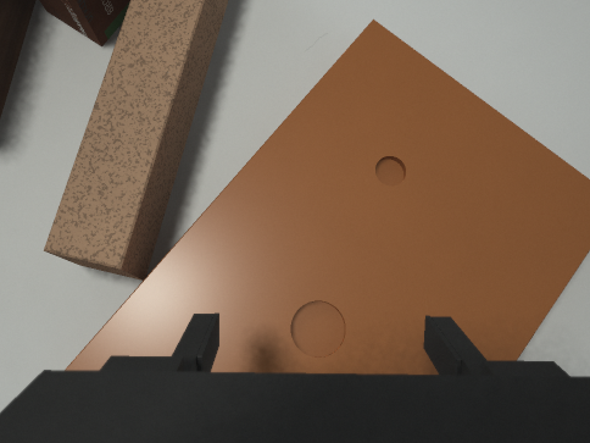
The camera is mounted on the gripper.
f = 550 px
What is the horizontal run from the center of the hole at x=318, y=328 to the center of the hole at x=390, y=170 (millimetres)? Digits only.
76
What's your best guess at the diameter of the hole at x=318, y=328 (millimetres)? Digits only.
23
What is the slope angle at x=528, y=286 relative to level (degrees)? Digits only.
0
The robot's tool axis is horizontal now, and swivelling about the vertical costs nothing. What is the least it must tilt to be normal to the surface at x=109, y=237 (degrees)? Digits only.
90
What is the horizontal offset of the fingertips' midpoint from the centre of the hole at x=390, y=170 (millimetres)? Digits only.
80
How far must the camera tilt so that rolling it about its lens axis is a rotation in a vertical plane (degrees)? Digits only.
78
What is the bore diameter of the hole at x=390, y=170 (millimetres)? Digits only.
14
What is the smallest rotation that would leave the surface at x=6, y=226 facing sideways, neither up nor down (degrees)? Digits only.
90
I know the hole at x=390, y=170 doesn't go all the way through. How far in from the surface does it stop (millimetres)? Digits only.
5
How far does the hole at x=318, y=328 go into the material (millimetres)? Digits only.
4
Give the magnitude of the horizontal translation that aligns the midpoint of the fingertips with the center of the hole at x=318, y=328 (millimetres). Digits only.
5
